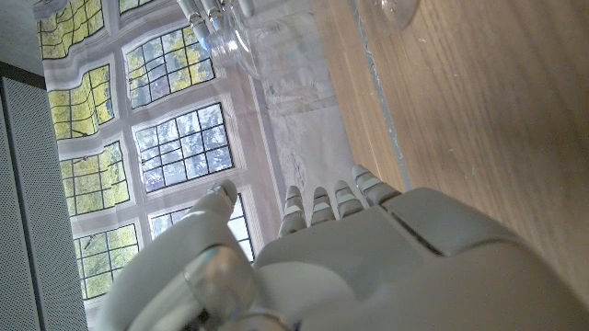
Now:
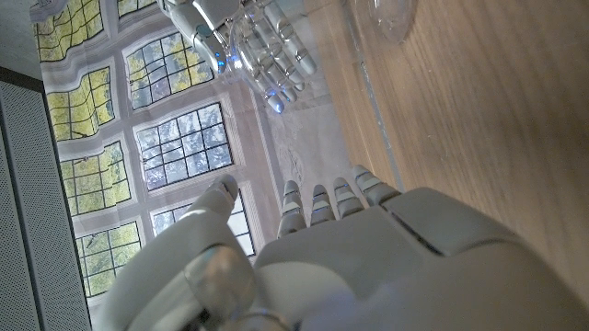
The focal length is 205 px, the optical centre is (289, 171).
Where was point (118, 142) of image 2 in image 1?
[117, 142]
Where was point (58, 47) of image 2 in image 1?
[61, 44]
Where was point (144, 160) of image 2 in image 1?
[143, 161]
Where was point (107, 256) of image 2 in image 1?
[104, 257]
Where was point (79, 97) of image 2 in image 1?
[80, 96]
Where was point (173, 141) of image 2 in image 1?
[172, 141]
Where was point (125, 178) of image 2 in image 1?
[124, 179]
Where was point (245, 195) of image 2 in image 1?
[245, 199]
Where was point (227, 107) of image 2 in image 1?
[228, 107]
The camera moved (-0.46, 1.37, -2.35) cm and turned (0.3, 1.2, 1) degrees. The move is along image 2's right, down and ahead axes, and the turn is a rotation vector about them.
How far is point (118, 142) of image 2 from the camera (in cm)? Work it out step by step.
Same point in image 1: (117, 142)
Lens distortion: small
Without the rotation = (117, 142) rotated by (-0.3, -1.2, -1) degrees = (109, 146)
Disparity in x = 109 - 118 = -9 px, too small to triangulate
Depth by eye ~ 61.0 cm
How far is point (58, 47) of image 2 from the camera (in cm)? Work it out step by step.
Same point in image 1: (61, 44)
Lens distortion: small, but non-square pixels can throw off triangulation
Depth by eye ~ 69.8 cm
